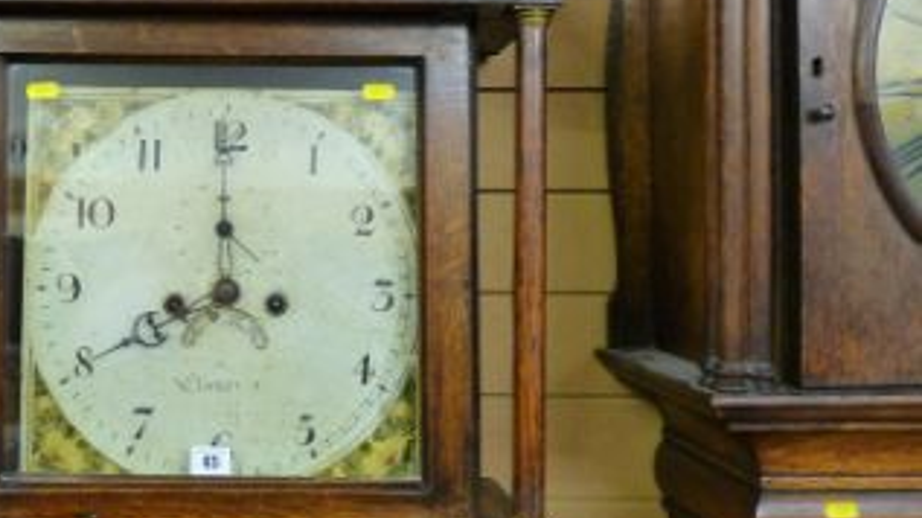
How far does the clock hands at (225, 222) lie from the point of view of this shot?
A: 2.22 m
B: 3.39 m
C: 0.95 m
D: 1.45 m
D
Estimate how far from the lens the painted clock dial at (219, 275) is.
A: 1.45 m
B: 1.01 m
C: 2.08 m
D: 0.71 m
A
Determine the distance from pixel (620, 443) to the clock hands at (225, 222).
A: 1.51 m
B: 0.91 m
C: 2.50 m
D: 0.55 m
D
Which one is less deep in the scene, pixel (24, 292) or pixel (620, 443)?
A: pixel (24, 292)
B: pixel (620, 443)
A
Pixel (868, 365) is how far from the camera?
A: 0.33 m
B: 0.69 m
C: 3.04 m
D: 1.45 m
D
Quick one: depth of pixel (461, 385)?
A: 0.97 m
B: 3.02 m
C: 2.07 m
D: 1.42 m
D
